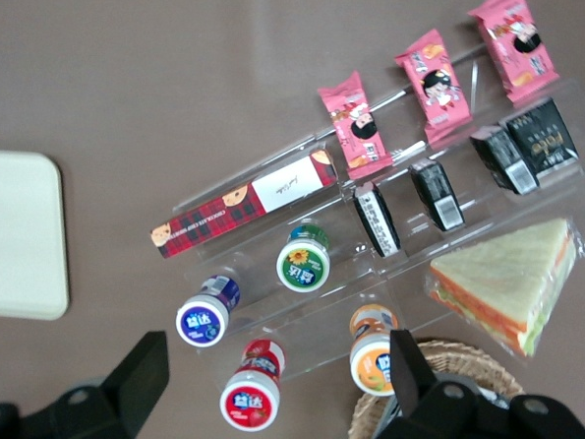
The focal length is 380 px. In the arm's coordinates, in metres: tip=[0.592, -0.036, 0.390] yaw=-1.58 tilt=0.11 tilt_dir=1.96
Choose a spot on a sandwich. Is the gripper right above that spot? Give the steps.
Sandwich: pixel (503, 282)
Going straight down, the gripper lands at: (327, 196)
Offset right in the picture ≈ 0.162 m
Offset up in the picture ≈ -0.048 m
Picture right, in the arm's axes = (cos(yaw), sin(yaw)) = (cos(-1.58), sin(-1.58)) = (-0.009, -1.000)
Picture up, in the arm's axes = (-sin(yaw), cos(yaw)) = (1.000, -0.009)
Move = offset right · picture right + offset up · picture up = 0.162 · (-0.009, -1.000) + (-0.048) · (1.000, -0.009) = (-0.049, -0.162) m
Target = tip + move = (0.592, -0.036) + (-0.049, -0.162) = (0.543, -0.198) m
Length of the move = √((-0.049)² + (-0.162)²) = 0.169 m
Lined up (within 0.02 m)? 0.169 ≥ 0.02, so no
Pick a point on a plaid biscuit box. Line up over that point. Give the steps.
Plaid biscuit box: pixel (309, 173)
Going straight down, the gripper lands at: (327, 196)
Offset right in the picture ≈ -0.016 m
Offset up in the picture ≈ 0.039 m
Picture right, in the arm's axes = (cos(yaw), sin(yaw)) = (cos(-1.58), sin(-1.58)) = (-0.009, -1.000)
Picture up, in the arm's axes = (-sin(yaw), cos(yaw)) = (1.000, -0.009)
Move = offset right · picture right + offset up · picture up = -0.016 · (-0.009, -1.000) + 0.039 · (1.000, -0.009) = (0.039, 0.016) m
Target = tip + move = (0.592, -0.036) + (0.039, 0.016) = (0.631, -0.020) m
Length of the move = √(0.039² + 0.016²) = 0.042 m
Already lined up (within 0.02 m)? 0.042 ≥ 0.02, so no
